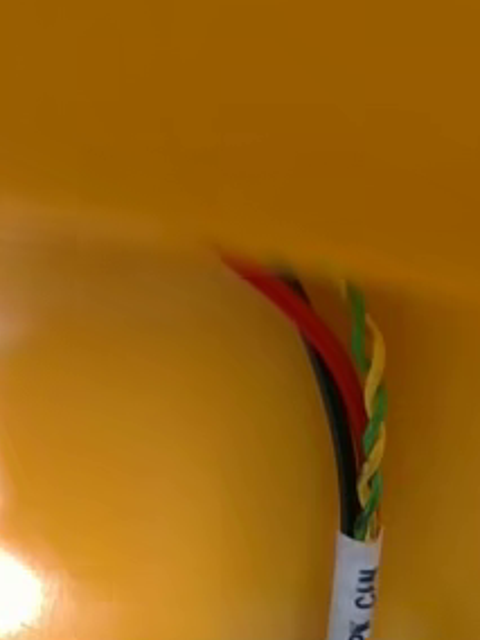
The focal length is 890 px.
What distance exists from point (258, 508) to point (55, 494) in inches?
0.81

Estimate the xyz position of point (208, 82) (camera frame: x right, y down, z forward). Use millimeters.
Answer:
(-3, -21, 77)

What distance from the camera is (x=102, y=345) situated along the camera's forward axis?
86 millimetres

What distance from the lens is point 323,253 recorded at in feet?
0.269

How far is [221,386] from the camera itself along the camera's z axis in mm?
87

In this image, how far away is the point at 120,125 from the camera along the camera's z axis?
79mm

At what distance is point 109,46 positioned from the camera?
0.077 meters

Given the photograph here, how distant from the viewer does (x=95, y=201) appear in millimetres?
81

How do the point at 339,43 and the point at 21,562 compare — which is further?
the point at 21,562

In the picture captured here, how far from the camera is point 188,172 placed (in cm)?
8.0

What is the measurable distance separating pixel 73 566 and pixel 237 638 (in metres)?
0.019

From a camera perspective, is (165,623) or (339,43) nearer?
(339,43)

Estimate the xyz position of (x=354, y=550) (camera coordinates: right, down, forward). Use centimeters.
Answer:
(1.1, 2.3, 8.9)

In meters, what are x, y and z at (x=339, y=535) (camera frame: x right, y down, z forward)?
(0.010, 0.021, 0.089)

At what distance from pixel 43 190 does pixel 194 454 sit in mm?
30

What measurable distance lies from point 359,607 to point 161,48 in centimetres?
5.7

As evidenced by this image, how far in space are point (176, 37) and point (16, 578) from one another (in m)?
0.058

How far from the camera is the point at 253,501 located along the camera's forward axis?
0.092 meters

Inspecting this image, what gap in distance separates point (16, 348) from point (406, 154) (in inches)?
1.61

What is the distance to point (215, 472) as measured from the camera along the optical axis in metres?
0.091

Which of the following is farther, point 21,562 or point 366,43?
point 21,562
